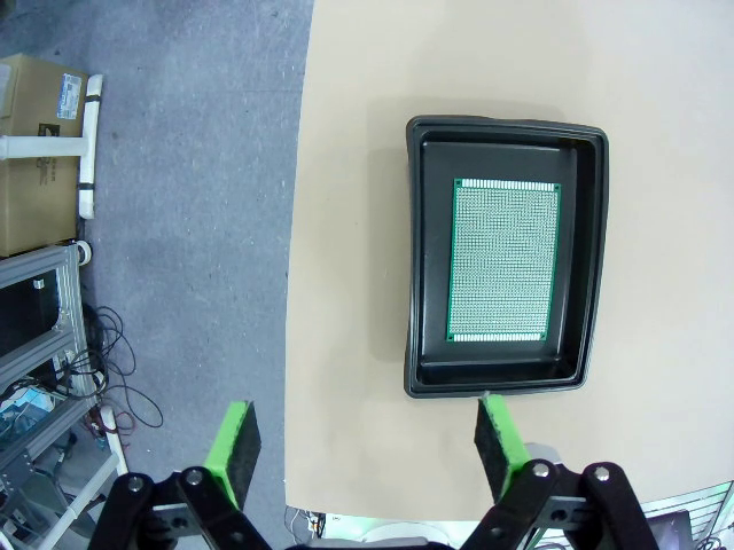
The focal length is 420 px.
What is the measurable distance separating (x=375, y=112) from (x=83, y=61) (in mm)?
1429

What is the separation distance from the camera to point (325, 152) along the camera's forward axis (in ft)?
0.896

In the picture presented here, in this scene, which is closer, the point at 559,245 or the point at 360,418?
the point at 559,245

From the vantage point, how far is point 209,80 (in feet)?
3.533

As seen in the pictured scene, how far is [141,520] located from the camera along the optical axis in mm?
74

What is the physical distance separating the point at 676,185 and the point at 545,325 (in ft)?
0.541

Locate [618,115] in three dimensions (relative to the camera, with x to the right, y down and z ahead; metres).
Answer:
(0.190, -0.125, 0.255)

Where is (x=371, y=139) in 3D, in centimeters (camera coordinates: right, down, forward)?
(0.2, -9.6, 27.0)

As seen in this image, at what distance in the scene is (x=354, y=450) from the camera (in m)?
0.334

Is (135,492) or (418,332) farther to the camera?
(418,332)

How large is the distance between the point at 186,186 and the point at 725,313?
50.87 inches

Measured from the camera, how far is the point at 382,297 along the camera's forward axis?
0.977ft

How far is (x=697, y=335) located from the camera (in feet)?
0.975

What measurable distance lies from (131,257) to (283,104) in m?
0.707

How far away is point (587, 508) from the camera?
8.4 centimetres

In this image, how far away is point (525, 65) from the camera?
0.824ft

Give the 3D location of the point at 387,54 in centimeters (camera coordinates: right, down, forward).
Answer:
(1.3, -15.4, 25.4)

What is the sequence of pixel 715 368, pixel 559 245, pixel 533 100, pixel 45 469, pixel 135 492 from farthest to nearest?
pixel 45 469, pixel 715 368, pixel 559 245, pixel 533 100, pixel 135 492

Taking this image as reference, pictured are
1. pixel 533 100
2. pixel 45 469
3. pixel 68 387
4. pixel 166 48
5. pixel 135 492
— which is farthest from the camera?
pixel 45 469

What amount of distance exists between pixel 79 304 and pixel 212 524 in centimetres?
142.6

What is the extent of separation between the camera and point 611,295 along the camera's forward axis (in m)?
0.291

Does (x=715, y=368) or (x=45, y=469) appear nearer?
(x=715, y=368)

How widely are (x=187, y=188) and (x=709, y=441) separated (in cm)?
134.2
